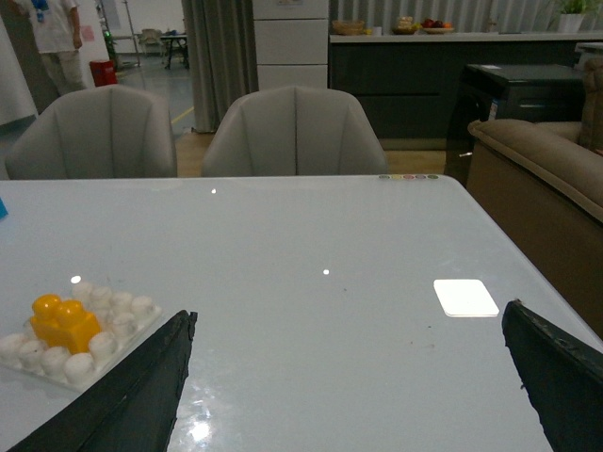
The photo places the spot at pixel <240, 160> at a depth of 97.7cm.
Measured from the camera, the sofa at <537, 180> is 121.1cm away.
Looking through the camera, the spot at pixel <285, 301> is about 50.3cm away.
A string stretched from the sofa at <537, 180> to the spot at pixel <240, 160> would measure 95.5cm.
